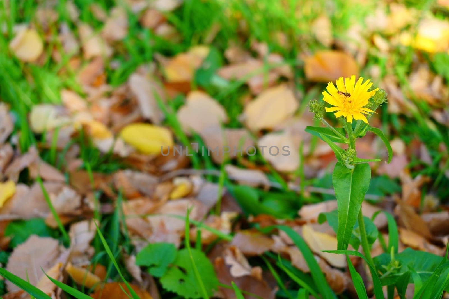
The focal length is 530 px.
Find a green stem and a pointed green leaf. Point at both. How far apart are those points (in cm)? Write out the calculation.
Green stem: pixel (364, 238), depth ~ 35.3 cm
Pointed green leaf: pixel (349, 197), depth ~ 32.1 cm
Gap across the image ~ 3.5 cm
Depth gap = 35.3 - 32.1 = 3.2 cm
Straight-line distance = sqrt(gap across the image**2 + depth gap**2) = sqrt(3.5**2 + 3.2**2) = 4.7 cm
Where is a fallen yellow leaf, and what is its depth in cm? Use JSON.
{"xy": [329, 65], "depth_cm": 63.3}
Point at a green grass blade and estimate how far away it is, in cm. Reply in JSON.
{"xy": [54, 211], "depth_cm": 43.9}
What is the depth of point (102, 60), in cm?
68.3
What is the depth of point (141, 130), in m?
0.585
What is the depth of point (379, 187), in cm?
52.1
